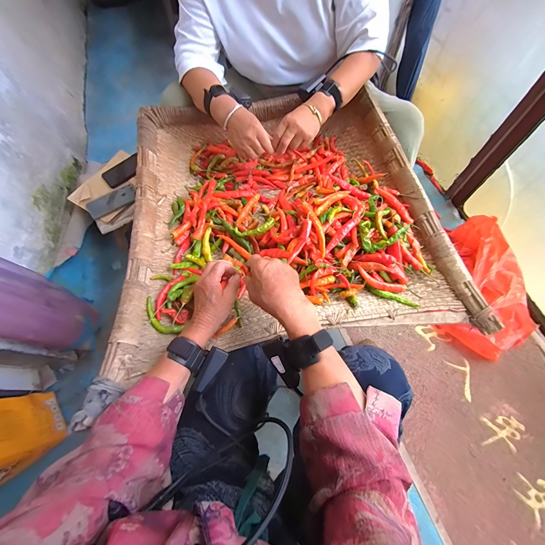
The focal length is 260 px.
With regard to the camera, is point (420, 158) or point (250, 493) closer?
point (250, 493)

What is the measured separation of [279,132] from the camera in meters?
0.560

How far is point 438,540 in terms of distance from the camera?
2.008 ft

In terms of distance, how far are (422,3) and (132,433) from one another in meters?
1.370

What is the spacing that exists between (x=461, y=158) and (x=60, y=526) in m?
1.355

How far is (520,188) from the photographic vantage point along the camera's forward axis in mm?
833

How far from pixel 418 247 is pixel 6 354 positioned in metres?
0.984

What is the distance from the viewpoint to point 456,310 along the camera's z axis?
0.496 m

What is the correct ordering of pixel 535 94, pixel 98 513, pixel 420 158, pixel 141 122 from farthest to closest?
1. pixel 420 158
2. pixel 535 94
3. pixel 141 122
4. pixel 98 513

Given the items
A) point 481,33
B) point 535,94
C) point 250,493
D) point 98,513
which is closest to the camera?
point 98,513

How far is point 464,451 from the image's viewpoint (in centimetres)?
69.0

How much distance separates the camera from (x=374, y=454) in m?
0.260

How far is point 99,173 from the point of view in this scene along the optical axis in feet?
3.025

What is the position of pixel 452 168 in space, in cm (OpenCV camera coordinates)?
(72.0, -41.6, 103.3)

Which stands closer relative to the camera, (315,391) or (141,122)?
(315,391)

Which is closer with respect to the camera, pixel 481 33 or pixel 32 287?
pixel 32 287

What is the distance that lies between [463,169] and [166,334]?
1.174 m

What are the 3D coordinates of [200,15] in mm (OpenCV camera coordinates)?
(-159, -570, 571)

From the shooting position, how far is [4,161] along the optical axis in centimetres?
74.2

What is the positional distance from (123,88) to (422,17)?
1.525 m

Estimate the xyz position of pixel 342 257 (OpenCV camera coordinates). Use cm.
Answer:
(13.8, -3.0, 50.8)

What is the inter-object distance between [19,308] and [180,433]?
0.434 metres

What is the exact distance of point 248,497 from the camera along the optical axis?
328 millimetres
